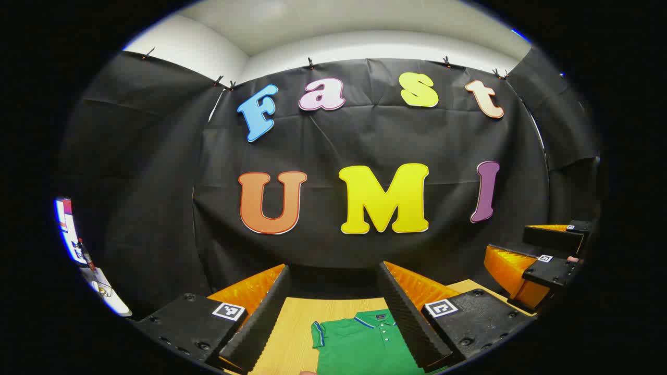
<question>I need the actual distance from the spot at (412, 225) to the spot at (331, 154), not the on-screen one. Measure in centimetres. Tell me briefly.</question>
<answer>Looks like 42.1 cm.</answer>
<question>How far away does the spot at (412, 225) sit from the point where this was shot in centimetres? Tell me briefly.</question>
<answer>Roughly 54.5 cm from the viewpoint.</answer>
<question>Checking: how far is the spot at (387, 196) from my camera right now in centimetres? Tell me briefly.</question>
<answer>Estimated at 56.2 cm.</answer>
